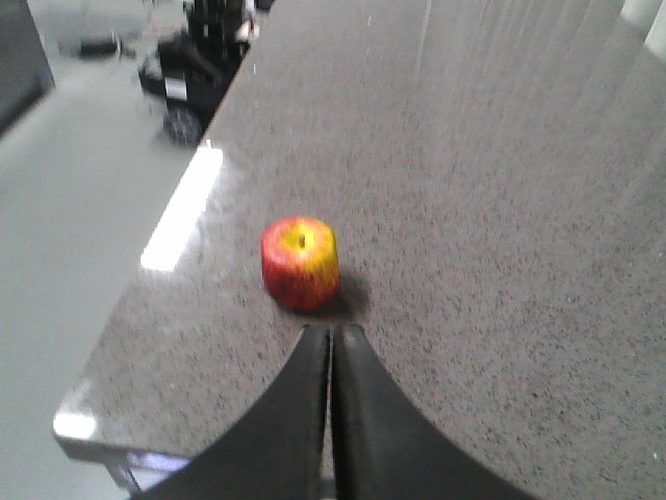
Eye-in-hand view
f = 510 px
<question>In the actual world, the apple at column 301, row 264 is how far from pixel column 564, row 140? Give it in centimetres. Number only.</question>
<answer>44</answer>
<question>Distance, pixel column 505, row 259 to pixel column 546, row 78? Give it in centimetres. Number only.</question>
<answer>42</answer>
<question>Tell which is farther away: the apple at column 301, row 264 or pixel column 92, row 107.</question>
<answer>pixel column 92, row 107</answer>
<question>If I drew a straight line from pixel column 85, row 88 to pixel column 92, row 107, how long would it be? Give it in centimetres. Number only.</question>
<answer>19</answer>
<question>How much distance separates the camera from pixel column 85, row 88? Give it in centimetres. Number only.</question>
<answer>238</answer>
<question>the depth at pixel column 564, row 140? Give it in centimetres. Number only.</question>
<answer>66</answer>
<question>Would you say pixel column 546, row 78 is behind pixel column 505, row 259, depth-wise, from the camera's view?</question>
<answer>Yes</answer>
